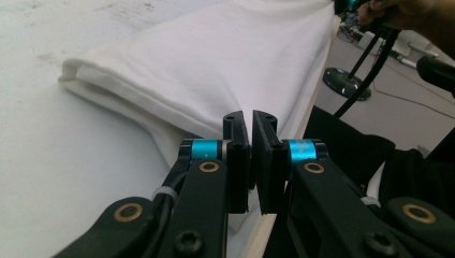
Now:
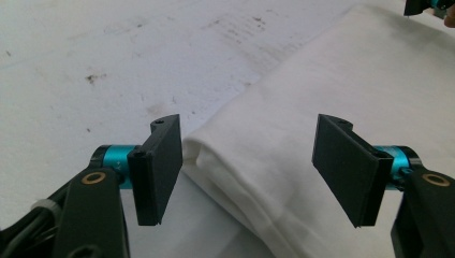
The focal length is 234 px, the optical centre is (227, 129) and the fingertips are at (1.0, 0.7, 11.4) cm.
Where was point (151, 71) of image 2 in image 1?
[44, 35]
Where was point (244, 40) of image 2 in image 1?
[132, 17]
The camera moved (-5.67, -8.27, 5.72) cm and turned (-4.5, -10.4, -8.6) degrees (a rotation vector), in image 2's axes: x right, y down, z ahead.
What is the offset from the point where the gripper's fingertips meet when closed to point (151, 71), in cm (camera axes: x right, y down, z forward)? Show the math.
Same point in image 1: (44, 35)
Lens distortion: small
Corrected for the turn = (44, 35) rotated by (4.5, 10.4, 8.6) degrees = (115, 3)
Parallax in y = 3 − 71 = -68 px
Pixels from centre = 3 − 129 = -126 px
Depth = (focal length × move down − pixels from centre × move ahead) / parallax = (234 × (-8.27) − (-126) × 5.72) / (-68) = (-1935.18 − (-720.72)) / (-68) = -1214.46 / (-68) = 17.9 cm
Right of the camera = (x − centre x) × depth / focal length = (151 − 227) × 17.9 / 234 = -5.8 cm
Down from the camera = (y − centre y) × depth / focal length = (71 − 129) × 17.9 / 234 = -4.4 cm
From the fingertips = (right, down, depth) − fingertips = (-5.8, -4.4, 17.9) − (1.0, 0.7, 11.4) = (-6.8, -5.1, 6.5) cm
If I closed now, would that point be between the fingertips? no
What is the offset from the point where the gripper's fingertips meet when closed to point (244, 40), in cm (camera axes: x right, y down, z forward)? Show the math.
Same point in image 1: (132, 17)
Lens distortion: small
Corrected for the turn = (132, 17) rotated by (4.5, 10.4, 8.6) degrees = (194, -10)
Parallax in x = 194 − 244 = -50 px
Pixels from centre = 194 − 227 = -33 px
Depth = (focal length × move right − pixels from centre × move ahead) / parallax = (234 × (-5.67) − (-33) × 5.72) / (-50) = (-1326.78 − (-188.76)) / (-50) = -1138.02 / (-50) = 22.8 cm
Right of the camera = (x − centre x) × depth / focal length = (244 − 227) × 22.8 / 234 = 1.7 cm
Down from the camera = (y − centre y) × depth / focal length = (40 − 129) × 22.8 / 234 = -8.7 cm
From the fingertips = (right, down, depth) − fingertips = (1.7, -8.7, 22.8) − (1.0, 0.7, 11.4) = (0.7, -9.4, 11.4) cm
If I closed now, would that point be between the fingertips? no
